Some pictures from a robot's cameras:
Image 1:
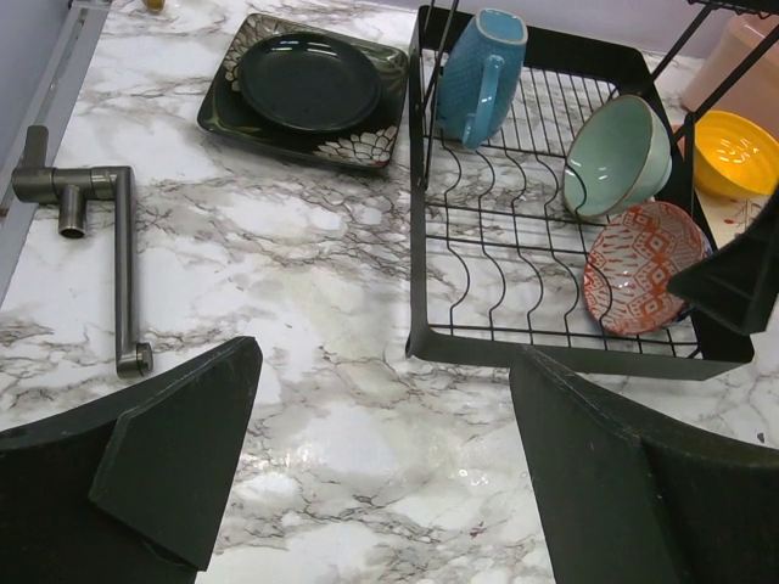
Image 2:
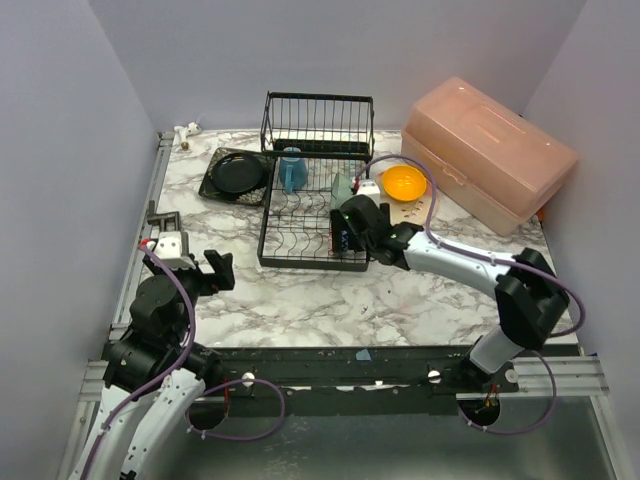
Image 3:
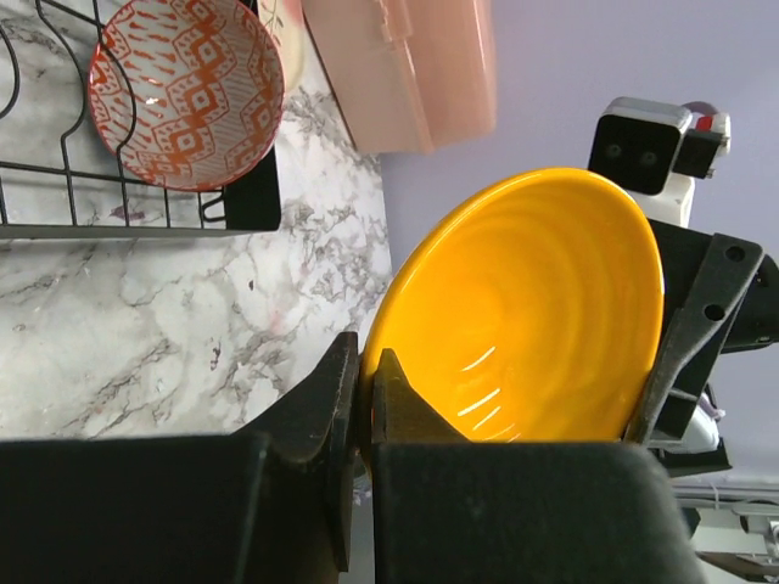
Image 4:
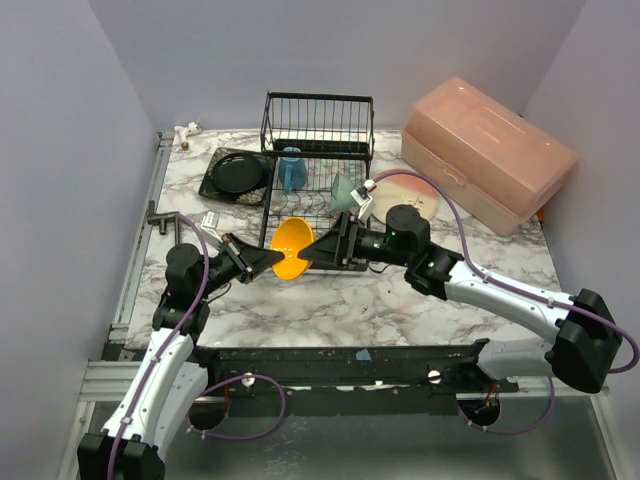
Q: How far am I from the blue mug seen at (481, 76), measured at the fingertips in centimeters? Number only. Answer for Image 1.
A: 38
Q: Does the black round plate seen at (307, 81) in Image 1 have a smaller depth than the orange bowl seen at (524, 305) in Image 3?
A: No.
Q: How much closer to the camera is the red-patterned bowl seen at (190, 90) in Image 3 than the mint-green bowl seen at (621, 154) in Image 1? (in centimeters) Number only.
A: 15
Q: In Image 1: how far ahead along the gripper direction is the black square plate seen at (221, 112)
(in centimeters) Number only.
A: 36
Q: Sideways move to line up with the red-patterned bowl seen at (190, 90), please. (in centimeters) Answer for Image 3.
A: 13 left
